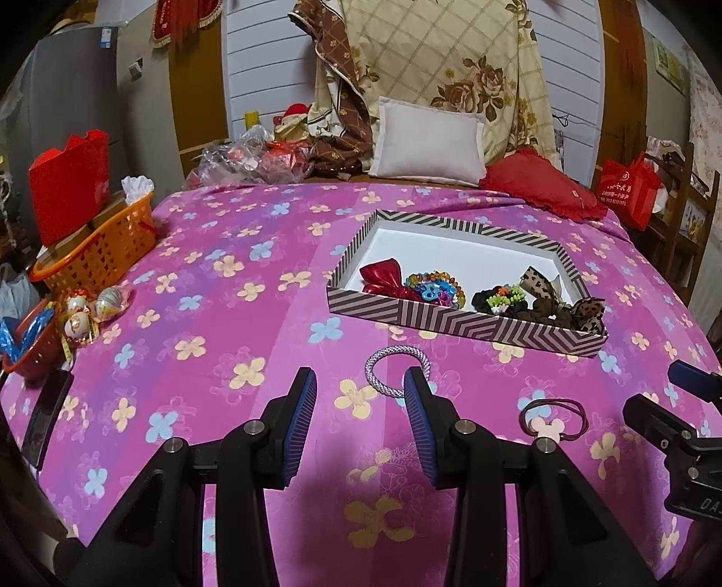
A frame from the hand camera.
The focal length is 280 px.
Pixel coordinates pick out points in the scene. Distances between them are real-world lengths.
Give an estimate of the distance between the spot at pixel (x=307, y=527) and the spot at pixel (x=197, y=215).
67.2cm
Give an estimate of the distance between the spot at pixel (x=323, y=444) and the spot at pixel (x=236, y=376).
11.1cm
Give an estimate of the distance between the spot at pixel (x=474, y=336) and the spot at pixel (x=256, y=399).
22.2cm
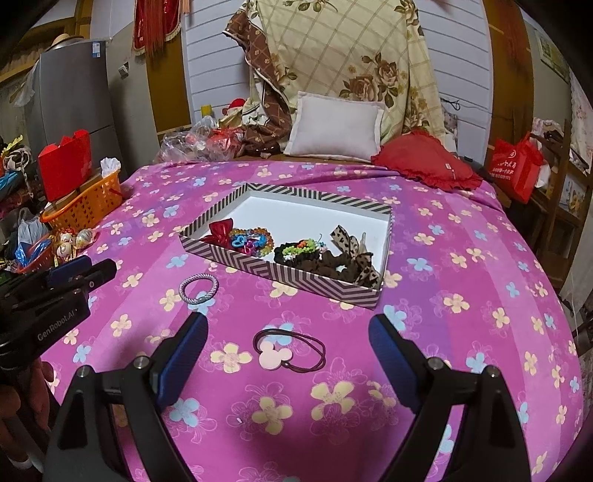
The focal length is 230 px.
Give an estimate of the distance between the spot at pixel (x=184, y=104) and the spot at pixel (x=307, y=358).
151.7cm
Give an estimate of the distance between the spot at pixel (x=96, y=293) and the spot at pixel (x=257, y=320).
31.5cm
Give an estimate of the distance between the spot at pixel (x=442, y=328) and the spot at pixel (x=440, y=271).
11.2cm
